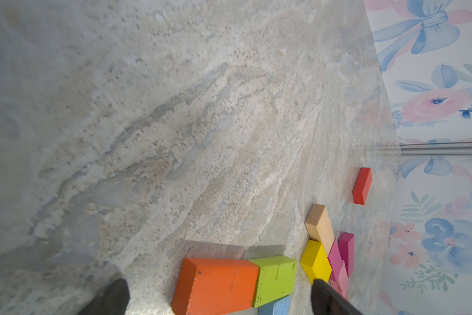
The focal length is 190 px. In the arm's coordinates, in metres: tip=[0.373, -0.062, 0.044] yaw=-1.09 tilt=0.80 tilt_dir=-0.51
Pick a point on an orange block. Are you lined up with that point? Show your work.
Orange block: at (211, 279)
Spot straight below the gripper: (200, 271)
Gap right in the picture ≈ 0.008 m
Gap up in the picture ≈ -0.008 m
Picture right, in the arm's axes = (cos(yaw), sin(yaw)) = (cos(-1.09), sin(-1.09)) = (0.462, -0.887)
Picture up, in the arm's axes = (-sin(yaw), cos(yaw)) = (0.887, 0.462)
Move = gap right * picture right + gap up * picture up = 0.008 * (0.462, -0.887) + (-0.008) * (0.887, 0.462) = (-0.003, -0.011) m
Target = tip + move = (0.373, -0.062) + (-0.003, -0.011) = (0.370, -0.073) m
Distance to move = sqrt((-0.003)^2 + (-0.011)^2) = 0.011 m
Lined up (within 0.02 m)? 0.011 < 0.02, so yes
